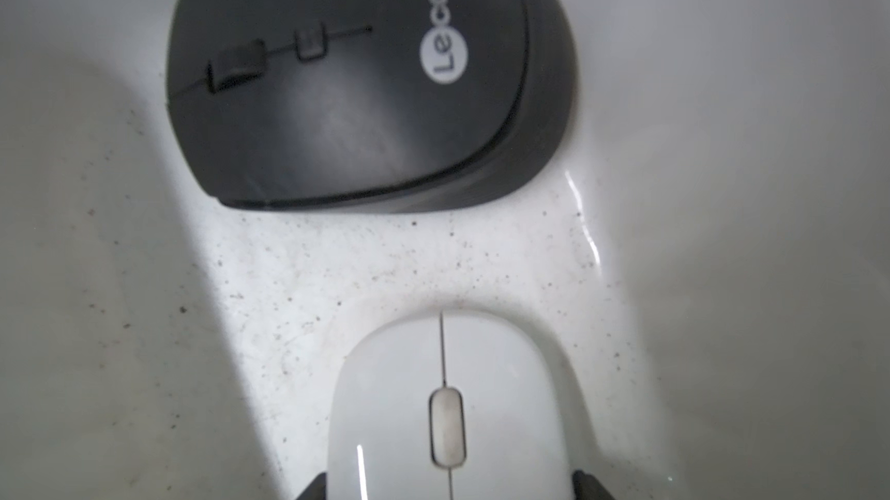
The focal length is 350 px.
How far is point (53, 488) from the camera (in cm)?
8.3
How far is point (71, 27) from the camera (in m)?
0.08
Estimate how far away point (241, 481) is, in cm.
10.4
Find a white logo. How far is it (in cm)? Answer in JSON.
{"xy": [443, 42], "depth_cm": 7.1}
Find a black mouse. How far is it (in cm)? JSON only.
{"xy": [364, 100], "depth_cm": 7.3}
